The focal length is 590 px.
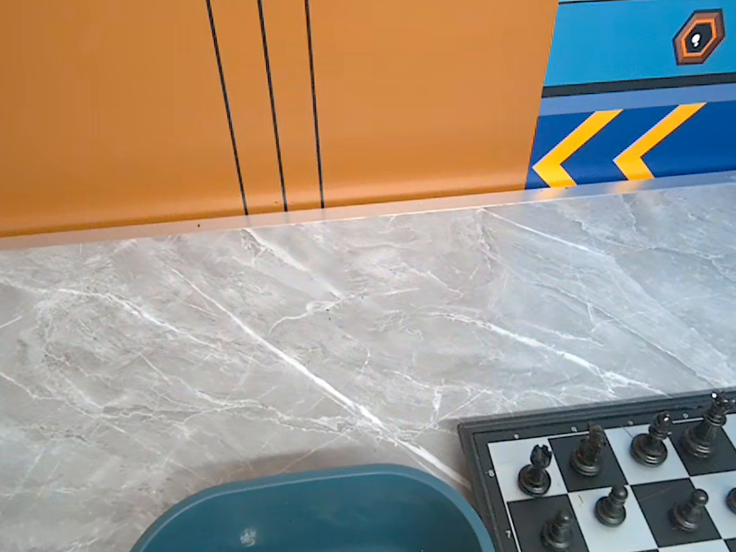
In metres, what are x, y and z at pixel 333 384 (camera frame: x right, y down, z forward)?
(-0.024, 0.071, 0.403)

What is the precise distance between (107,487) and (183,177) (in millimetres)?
285

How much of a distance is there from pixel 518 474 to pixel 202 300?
0.888ft

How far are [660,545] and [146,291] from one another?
1.290ft

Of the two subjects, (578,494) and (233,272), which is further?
(233,272)

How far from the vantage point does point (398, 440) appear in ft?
1.212

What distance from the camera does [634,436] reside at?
343mm

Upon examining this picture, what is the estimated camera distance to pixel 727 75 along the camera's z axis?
0.563m

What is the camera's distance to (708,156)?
611 millimetres

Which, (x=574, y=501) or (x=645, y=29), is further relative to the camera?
(x=645, y=29)

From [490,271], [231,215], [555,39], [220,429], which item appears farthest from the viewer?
[231,215]

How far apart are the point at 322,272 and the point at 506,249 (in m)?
0.156

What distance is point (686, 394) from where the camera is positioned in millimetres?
391

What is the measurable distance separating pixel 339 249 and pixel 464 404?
0.591 feet

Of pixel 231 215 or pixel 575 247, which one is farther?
pixel 231 215

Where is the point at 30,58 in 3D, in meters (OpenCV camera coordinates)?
(-0.256, -0.151, 0.478)

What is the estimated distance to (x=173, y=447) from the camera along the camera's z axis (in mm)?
369

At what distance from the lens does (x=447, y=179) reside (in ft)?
1.929

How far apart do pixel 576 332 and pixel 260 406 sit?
23.4 cm

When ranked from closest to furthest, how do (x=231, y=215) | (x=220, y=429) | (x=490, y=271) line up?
(x=220, y=429), (x=490, y=271), (x=231, y=215)

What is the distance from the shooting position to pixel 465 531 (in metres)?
0.260

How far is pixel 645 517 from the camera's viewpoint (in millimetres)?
304

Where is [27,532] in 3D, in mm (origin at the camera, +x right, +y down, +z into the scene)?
(-193, 137, 329)
